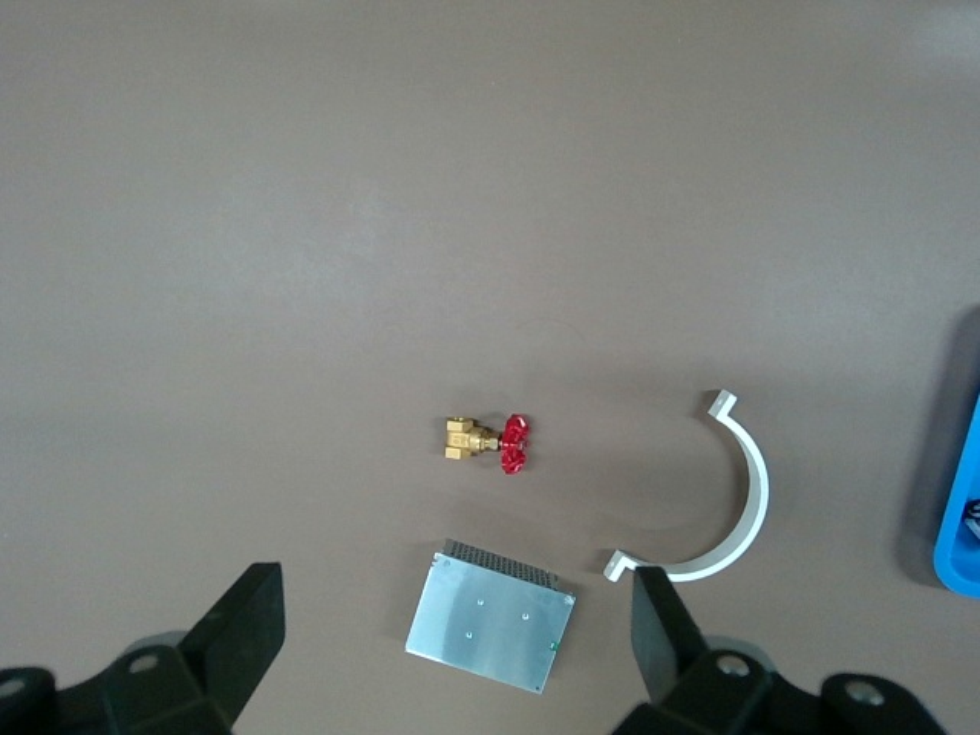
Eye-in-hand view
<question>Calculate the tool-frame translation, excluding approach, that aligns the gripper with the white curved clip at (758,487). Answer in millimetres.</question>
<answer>Aligning the claw with the white curved clip at (758,487) in the gripper frame takes 243 millimetres to the right and 70 millimetres down.</answer>
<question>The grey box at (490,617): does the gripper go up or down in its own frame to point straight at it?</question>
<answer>In the gripper frame, pointing straight at the grey box at (490,617) requires the gripper to move down.</answer>
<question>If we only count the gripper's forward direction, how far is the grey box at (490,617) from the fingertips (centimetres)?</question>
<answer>Along where the gripper points, the separation between its tips and the grey box at (490,617) is 34.5 centimetres.</answer>
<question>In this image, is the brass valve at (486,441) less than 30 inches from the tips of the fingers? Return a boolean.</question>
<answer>true</answer>
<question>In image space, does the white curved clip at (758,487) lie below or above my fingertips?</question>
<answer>In the picture, the white curved clip at (758,487) is above the fingertips.</answer>
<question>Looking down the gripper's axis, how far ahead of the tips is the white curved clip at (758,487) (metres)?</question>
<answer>The white curved clip at (758,487) lies ahead of the gripper tips, along the gripper axis, by 0.354 metres.</answer>
